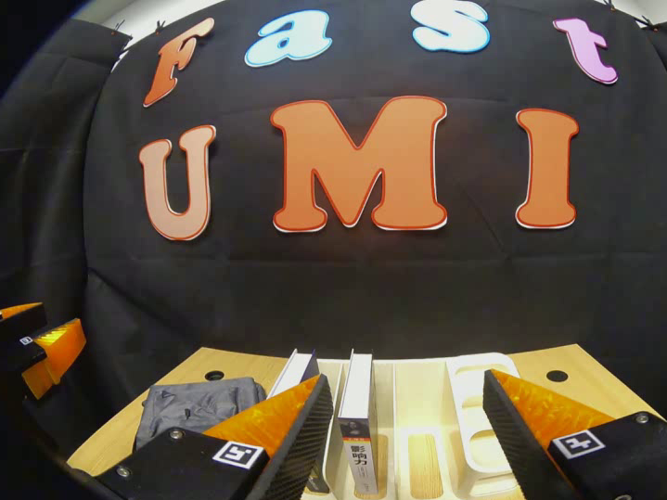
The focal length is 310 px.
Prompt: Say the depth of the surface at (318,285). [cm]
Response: 65.4 cm

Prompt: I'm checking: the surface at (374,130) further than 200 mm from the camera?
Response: yes

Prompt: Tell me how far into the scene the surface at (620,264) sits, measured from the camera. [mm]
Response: 496 mm

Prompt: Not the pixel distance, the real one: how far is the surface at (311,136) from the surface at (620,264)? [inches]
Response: 32.6 in

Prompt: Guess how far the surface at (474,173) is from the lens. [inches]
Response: 20.2 in

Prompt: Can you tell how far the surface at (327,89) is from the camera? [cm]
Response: 52.1 cm

